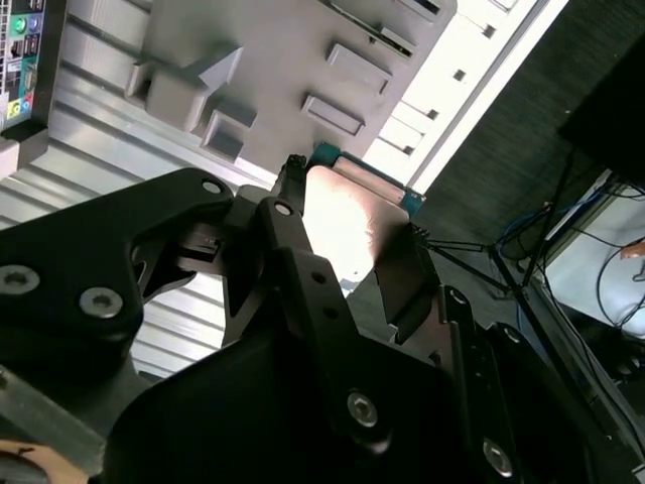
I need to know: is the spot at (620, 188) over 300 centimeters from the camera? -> no
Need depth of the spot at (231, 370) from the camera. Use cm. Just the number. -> 6.6
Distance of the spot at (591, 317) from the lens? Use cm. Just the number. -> 145.7
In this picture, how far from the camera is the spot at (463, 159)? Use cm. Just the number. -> 127.1
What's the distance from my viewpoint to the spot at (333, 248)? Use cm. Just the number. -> 15.4
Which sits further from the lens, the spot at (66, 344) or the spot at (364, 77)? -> spot at (364, 77)
